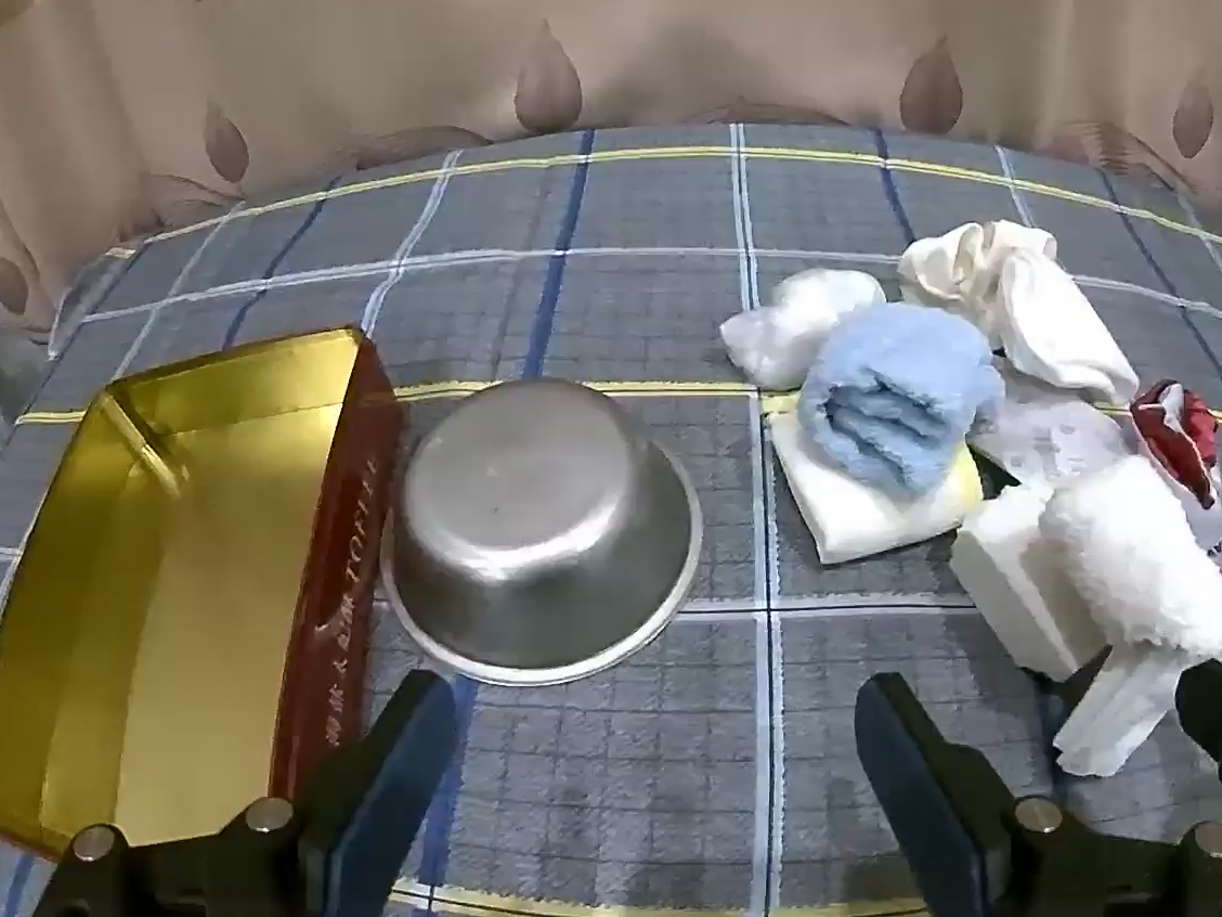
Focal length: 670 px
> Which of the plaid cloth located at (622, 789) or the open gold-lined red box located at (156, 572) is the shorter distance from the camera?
The plaid cloth
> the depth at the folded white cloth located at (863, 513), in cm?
Approx. 22.9 cm
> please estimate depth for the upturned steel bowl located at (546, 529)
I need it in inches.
Approx. 8.2 in
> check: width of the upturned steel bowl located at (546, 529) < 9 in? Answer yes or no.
Yes
